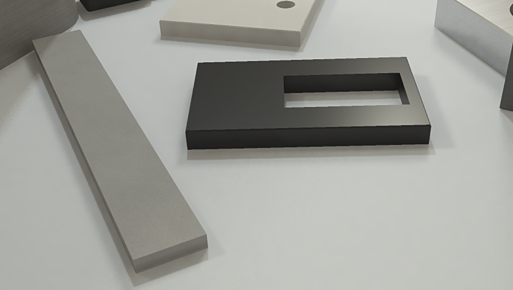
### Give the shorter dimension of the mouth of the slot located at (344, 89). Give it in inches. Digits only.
1

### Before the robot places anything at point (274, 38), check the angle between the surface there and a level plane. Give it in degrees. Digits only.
90

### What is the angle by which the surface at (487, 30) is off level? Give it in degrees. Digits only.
90

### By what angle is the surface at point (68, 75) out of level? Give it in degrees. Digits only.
0

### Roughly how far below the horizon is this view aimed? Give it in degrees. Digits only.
36

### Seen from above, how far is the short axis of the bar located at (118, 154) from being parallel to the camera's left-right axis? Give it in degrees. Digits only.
24

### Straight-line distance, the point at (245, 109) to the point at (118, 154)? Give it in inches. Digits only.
2

